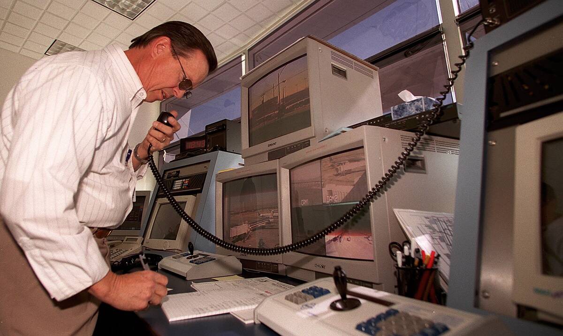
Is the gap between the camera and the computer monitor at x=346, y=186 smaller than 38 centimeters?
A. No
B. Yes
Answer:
A.
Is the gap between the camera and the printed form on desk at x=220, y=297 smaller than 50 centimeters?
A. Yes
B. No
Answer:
B.
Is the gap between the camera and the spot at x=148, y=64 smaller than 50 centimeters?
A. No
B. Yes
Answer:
A.
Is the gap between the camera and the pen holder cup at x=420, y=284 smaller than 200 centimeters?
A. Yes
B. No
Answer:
A.
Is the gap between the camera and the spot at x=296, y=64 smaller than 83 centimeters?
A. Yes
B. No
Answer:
B.
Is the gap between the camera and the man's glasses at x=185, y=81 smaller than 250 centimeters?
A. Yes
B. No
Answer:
A.
